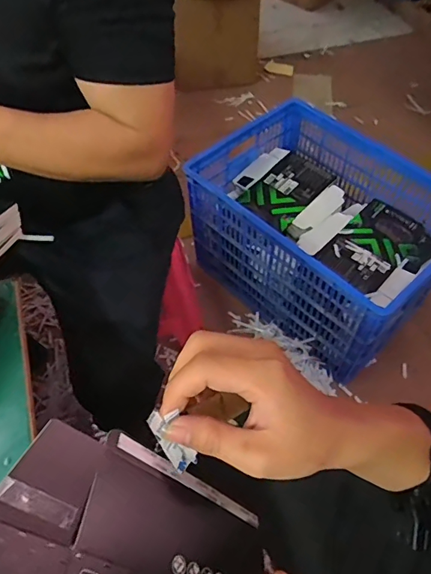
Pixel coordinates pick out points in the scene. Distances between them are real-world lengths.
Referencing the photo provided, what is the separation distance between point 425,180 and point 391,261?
249 mm

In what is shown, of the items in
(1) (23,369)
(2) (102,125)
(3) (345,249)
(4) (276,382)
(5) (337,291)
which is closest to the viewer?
(4) (276,382)

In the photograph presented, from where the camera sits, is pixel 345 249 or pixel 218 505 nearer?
pixel 218 505

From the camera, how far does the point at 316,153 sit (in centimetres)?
151.0

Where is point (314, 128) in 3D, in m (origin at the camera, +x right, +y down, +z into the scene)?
(0.315, -0.502, 1.428)

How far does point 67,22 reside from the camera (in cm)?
55.0

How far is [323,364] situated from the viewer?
4.315ft

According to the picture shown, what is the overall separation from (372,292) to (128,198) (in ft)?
2.14

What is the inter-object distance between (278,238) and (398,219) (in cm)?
47.8

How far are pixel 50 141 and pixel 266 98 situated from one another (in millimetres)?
2075

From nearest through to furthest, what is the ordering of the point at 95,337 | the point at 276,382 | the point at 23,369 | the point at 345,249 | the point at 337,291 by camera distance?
the point at 276,382 → the point at 23,369 → the point at 95,337 → the point at 337,291 → the point at 345,249

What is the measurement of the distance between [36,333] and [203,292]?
0.53 m

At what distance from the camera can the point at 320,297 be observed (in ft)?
3.78

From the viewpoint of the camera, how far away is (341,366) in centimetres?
126.7

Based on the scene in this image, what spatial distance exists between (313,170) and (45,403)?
1.06 m

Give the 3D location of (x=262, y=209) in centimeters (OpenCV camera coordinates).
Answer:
(14.3, -23.4, 136.0)

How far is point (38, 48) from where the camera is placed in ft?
1.90

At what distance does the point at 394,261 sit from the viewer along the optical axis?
1.24 m

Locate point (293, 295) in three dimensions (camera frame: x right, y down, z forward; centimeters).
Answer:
(21.7, 2.4, 124.4)

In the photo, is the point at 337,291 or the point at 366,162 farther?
the point at 366,162

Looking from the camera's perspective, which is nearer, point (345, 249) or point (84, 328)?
point (84, 328)

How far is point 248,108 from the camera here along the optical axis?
214.0 cm

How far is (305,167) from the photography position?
4.647 ft
